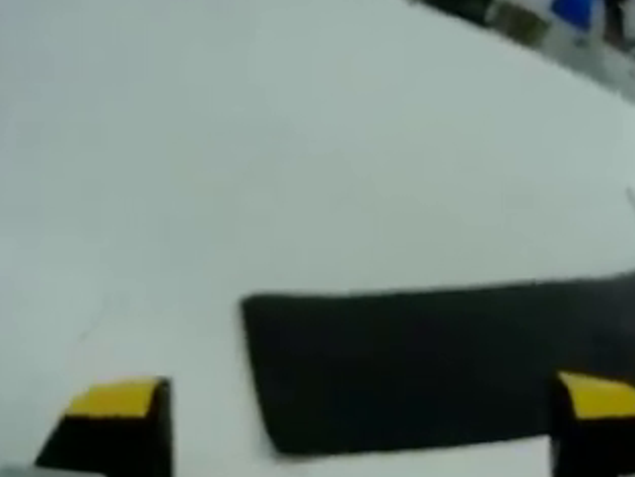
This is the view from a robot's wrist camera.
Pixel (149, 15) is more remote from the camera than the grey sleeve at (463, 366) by 0.24 m.
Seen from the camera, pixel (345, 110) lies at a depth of 0.39 m.
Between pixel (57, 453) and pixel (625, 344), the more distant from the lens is pixel (625, 344).
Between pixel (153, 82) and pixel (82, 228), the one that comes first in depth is pixel (82, 228).
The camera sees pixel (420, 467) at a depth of 0.17 m.
